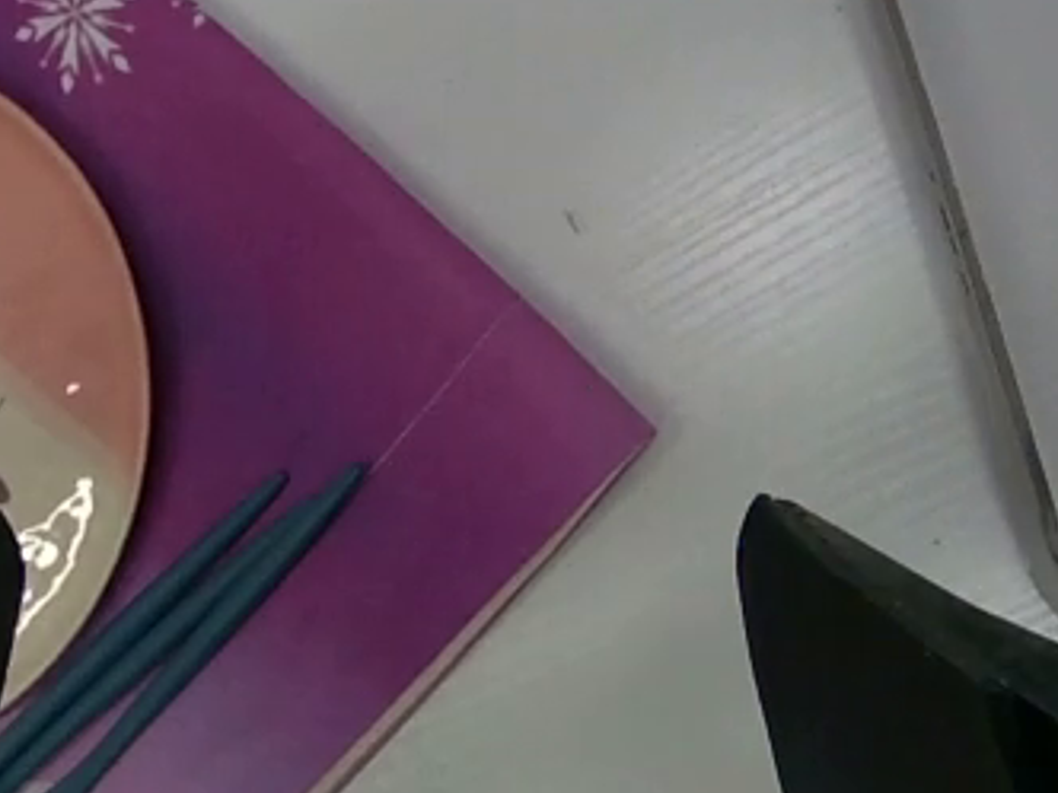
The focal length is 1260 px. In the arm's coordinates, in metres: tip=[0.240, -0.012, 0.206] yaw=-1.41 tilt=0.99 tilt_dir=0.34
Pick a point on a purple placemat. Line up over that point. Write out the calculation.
Purple placemat: at (333, 329)
Where the gripper would land: (586, 503)
Gap right in the image: about -0.065 m
Gap up in the image: about 0.046 m
Image right, in the arm's axes = (cos(yaw), sin(yaw)) = (cos(-1.41), sin(-1.41)) = (0.160, -0.987)
Image up, in the arm's axes = (-sin(yaw), cos(yaw)) = (0.987, 0.160)
Move = gap right * image right + gap up * image up = -0.065 * (0.160, -0.987) + 0.046 * (0.987, 0.160) = (0.035, 0.072) m
New position = tip + move = (0.240, -0.012) + (0.035, 0.072) = (0.275, 0.060) m
Distance to move = sqrt(0.035^2 + 0.072^2) = 0.080 m
Lined up to begin with (within 0.02 m)? 0.080 >= 0.02, so no
